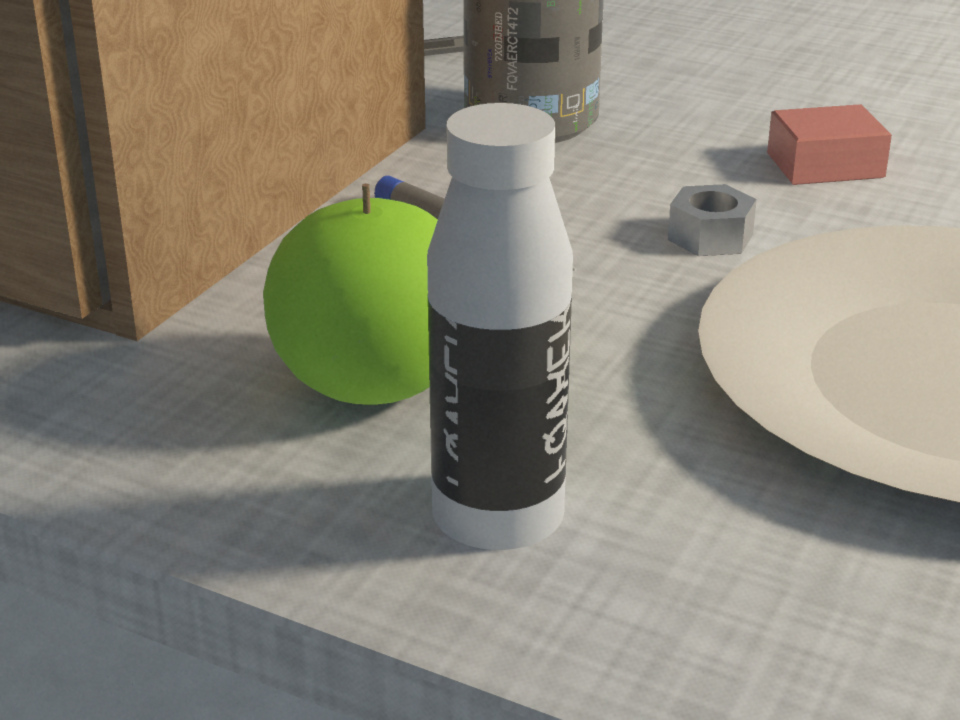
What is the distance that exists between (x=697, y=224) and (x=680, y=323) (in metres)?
0.06

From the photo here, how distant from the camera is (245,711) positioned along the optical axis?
137.3cm

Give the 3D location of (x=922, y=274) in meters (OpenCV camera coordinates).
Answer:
(0.174, -0.034, 0.619)

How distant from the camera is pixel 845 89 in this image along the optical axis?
0.81 m

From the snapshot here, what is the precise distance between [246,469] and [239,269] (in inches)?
5.58

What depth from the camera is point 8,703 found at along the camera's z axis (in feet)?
4.53

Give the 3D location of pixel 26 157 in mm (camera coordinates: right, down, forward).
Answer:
(-161, -72, 558)

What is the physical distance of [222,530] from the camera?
49.5 cm

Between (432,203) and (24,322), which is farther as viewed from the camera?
(432,203)

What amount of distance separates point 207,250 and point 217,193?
0.075ft

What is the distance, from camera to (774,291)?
23.65 inches

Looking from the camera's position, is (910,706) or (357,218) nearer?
(910,706)

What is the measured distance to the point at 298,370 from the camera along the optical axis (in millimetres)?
535

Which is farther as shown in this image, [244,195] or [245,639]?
[244,195]

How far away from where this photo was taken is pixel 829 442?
0.51m

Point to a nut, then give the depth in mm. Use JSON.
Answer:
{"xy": [711, 219], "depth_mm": 644}

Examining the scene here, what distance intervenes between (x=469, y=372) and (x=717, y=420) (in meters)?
0.13

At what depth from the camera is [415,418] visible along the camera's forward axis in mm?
549
